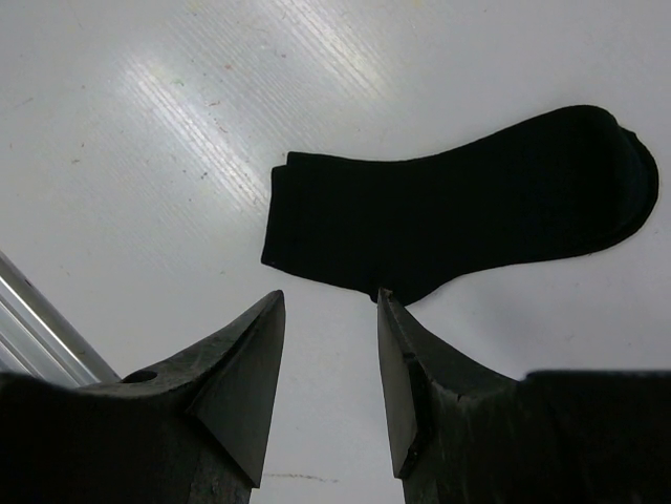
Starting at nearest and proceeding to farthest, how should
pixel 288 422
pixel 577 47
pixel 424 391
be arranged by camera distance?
pixel 424 391 → pixel 577 47 → pixel 288 422

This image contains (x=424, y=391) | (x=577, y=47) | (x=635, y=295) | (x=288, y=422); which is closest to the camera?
(x=424, y=391)

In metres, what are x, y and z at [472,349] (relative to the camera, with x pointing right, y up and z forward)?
(0.094, -0.072, 0.300)

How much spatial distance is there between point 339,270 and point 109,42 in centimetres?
24.0

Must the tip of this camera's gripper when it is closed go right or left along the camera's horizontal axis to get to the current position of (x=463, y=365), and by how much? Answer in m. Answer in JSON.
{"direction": "right", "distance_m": 0.029}

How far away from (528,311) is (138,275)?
30.0cm

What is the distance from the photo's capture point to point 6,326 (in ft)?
1.168

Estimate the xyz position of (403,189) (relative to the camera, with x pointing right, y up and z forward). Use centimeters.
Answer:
(4.1, 4.2, 28.5)

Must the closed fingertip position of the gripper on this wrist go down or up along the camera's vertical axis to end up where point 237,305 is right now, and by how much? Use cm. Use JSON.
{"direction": "down", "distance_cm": 2.4}

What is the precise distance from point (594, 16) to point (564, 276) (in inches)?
6.52

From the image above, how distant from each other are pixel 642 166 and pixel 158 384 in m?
0.299

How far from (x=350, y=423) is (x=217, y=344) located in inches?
10.24

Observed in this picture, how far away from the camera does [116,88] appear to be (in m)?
0.308

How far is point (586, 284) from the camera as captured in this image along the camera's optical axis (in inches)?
11.05

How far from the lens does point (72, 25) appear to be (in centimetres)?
30.5

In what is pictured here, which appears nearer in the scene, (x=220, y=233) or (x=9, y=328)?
(x=220, y=233)

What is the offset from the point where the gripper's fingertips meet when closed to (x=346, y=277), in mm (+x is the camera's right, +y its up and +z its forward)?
(7, -2, 151)

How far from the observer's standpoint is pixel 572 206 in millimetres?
268

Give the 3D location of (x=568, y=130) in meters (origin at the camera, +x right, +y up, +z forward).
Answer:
(0.143, 0.076, 0.260)

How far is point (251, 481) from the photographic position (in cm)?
10.0

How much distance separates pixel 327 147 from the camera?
29.2cm

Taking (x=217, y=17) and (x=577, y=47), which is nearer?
(x=577, y=47)

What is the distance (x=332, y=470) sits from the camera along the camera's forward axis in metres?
0.335

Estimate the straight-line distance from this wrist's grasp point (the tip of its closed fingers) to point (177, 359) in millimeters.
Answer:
69

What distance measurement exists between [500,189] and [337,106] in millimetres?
125

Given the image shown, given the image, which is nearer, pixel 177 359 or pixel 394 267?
pixel 177 359

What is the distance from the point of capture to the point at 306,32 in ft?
0.919
